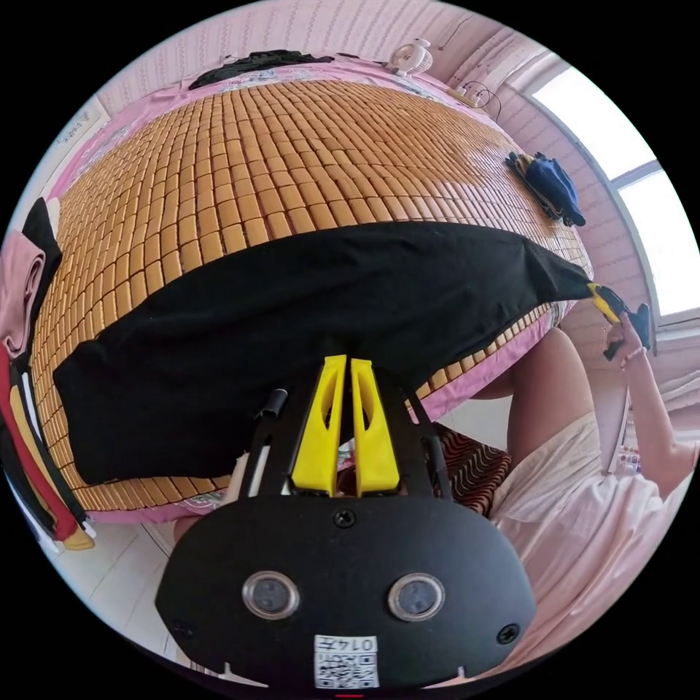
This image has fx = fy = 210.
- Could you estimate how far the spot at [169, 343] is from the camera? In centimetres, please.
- Approximately 14.8 centimetres.
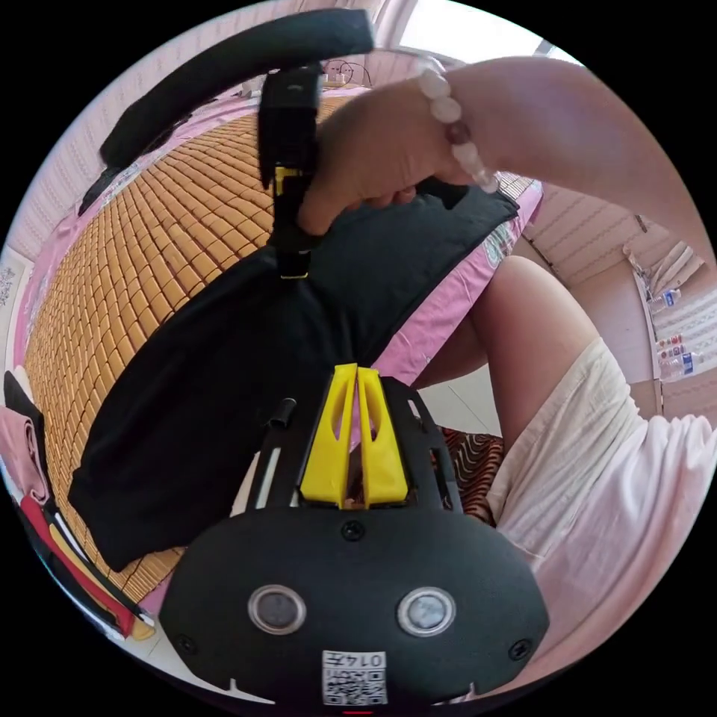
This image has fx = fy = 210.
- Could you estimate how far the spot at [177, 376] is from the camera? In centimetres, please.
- Approximately 16.3 centimetres.
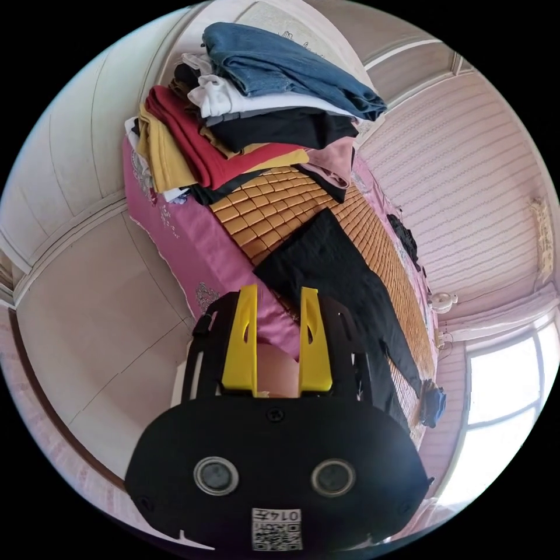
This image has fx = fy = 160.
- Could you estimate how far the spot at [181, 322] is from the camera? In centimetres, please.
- Approximately 61.3 centimetres.
